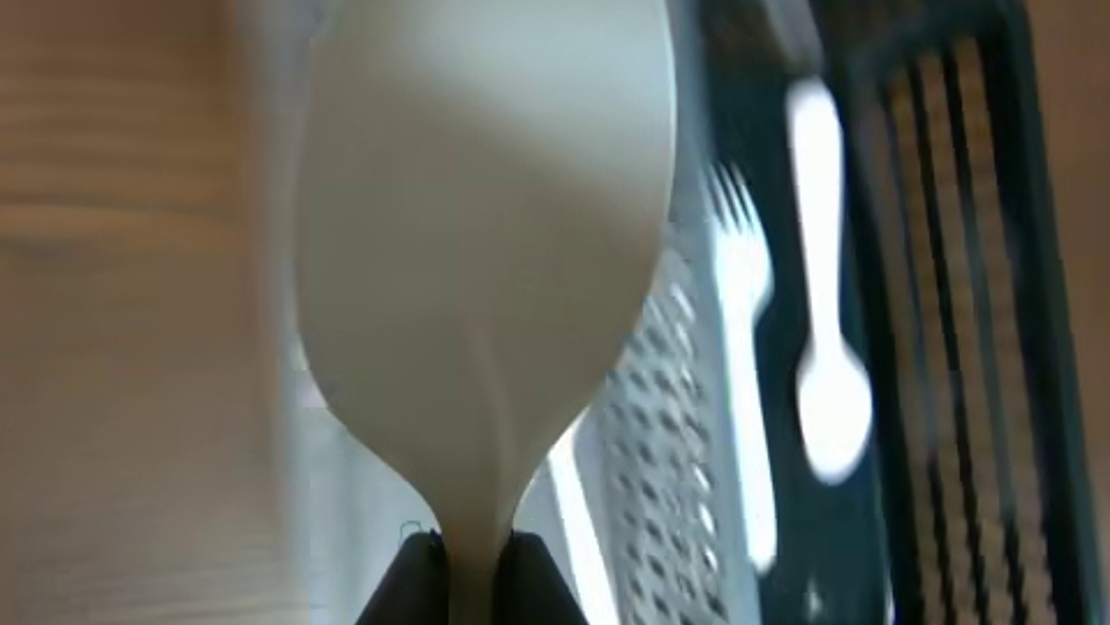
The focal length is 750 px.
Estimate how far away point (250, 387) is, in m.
0.285
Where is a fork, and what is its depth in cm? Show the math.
Pixel: (743, 255)
Edge pixels: (735, 171), (765, 568)
Span in the image = √((765 − 735)² + (568 − 171)²) = 398 px
Actual span ≈ 16.6 cm
Depth = focal length × actual span ÷ span in the image = 750 × 16.6 ÷ 398 = 31.3 cm
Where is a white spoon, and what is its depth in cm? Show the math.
Pixel: (835, 399)
Edge pixels: (799, 81), (843, 481)
Span in the image = √((843 − 799)² + (481 − 81)²) = 402 px
Actual span ≈ 17.1 cm
Depth = focal length × actual span ÷ span in the image = 750 × 17.1 ÷ 402 = 31.9 cm
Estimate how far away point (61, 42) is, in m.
0.279
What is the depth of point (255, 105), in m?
0.290
